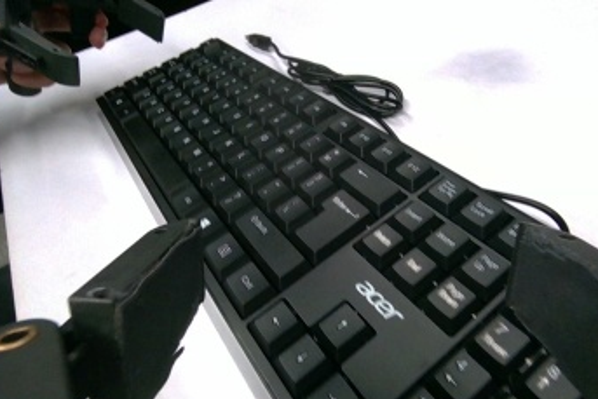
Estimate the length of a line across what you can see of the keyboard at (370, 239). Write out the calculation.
Physical span ≈ 12.8 cm
Opposite edges: (228, 323), (470, 181)
Span in the image = sqrt((470 - 228)^2 + (323 - 181)^2) = 281 px
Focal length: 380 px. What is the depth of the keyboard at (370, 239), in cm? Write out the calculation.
Distance = focal length * physical span / span in the image = 380 * 12.8 / 281 = 17.3 cm
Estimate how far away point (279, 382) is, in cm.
13.8
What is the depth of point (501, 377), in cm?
12.4
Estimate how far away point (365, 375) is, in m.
0.133
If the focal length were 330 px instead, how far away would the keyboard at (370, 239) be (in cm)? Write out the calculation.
Distance = focal length * physical span / span in the image = 330 * 12.8 / 281 = 15.0 cm
